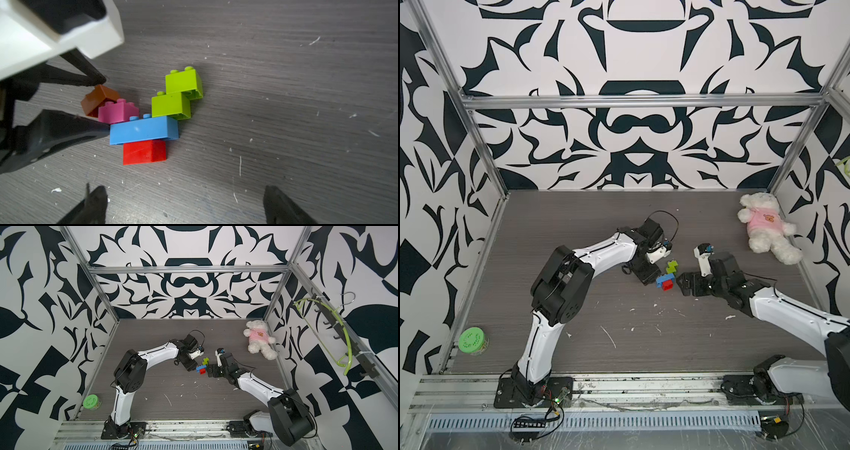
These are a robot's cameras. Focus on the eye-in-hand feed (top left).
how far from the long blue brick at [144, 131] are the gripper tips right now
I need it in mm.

Around 85 mm to the long blue brick at [144, 131].

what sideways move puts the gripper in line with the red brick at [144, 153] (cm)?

4.8 cm left, roughly.

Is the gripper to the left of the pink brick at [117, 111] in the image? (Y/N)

N

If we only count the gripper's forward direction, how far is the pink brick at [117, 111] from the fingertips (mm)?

89 mm along the approach axis.

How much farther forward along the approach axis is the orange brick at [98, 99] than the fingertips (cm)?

It's 10.2 cm.

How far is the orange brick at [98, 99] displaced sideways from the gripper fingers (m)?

Roughly 0.104 m left.

